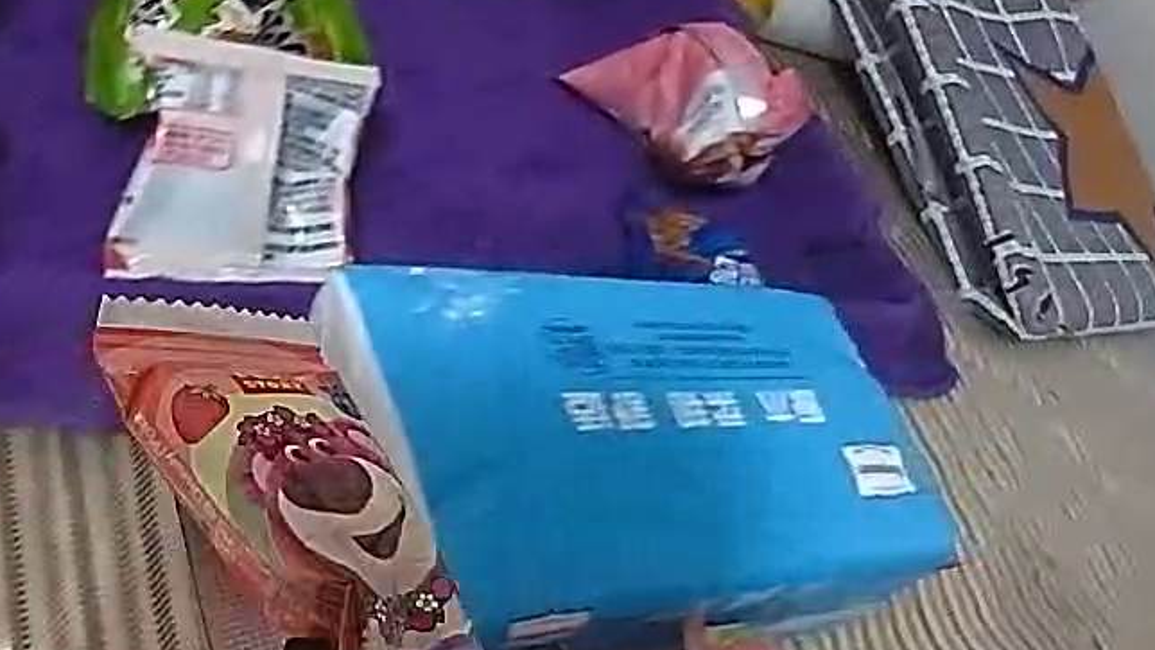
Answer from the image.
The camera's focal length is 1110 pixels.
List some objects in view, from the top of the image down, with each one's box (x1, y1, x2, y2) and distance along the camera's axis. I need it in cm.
- pink candy packet: [560, 22, 812, 187], 36.2 cm
- white snack packet: [104, 27, 380, 280], 27.7 cm
- small blue packet: [621, 198, 764, 287], 35.4 cm

